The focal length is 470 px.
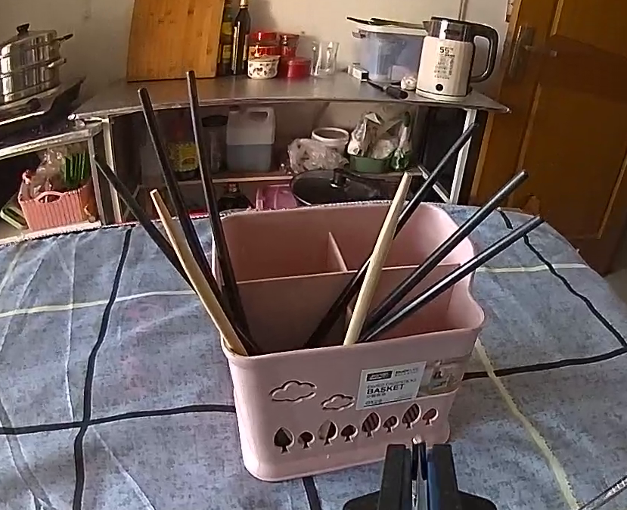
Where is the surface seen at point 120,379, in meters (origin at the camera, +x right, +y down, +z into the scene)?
(-0.162, 0.092, 0.348)

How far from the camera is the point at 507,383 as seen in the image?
0.350 meters

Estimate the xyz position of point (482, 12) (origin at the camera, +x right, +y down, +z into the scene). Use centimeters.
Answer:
(56.9, -95.1, 151.9)

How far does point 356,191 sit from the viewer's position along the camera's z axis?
1.431 metres

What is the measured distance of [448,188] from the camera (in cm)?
147.6

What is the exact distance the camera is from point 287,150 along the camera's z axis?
1624mm

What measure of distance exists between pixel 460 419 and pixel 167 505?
0.725ft

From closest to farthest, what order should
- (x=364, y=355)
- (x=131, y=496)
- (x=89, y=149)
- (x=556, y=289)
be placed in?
(x=364, y=355) → (x=131, y=496) → (x=556, y=289) → (x=89, y=149)

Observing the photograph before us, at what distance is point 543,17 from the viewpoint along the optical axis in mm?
1202

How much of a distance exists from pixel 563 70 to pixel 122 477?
1.585 meters

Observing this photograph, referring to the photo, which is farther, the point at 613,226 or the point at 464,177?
the point at 613,226

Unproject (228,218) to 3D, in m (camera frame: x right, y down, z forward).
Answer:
(-0.053, -0.023, 0.284)

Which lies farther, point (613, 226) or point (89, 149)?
point (613, 226)

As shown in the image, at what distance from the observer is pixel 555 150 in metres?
1.466

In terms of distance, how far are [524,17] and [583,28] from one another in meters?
0.232

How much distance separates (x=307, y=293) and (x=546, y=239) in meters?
0.439

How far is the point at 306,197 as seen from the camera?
1.396m

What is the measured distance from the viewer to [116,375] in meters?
0.351

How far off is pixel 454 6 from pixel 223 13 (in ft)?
2.651

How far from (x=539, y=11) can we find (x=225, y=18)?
98.9cm

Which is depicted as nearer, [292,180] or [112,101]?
[112,101]

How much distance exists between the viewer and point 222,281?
250 mm

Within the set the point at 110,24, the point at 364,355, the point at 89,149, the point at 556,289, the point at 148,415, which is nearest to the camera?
the point at 364,355
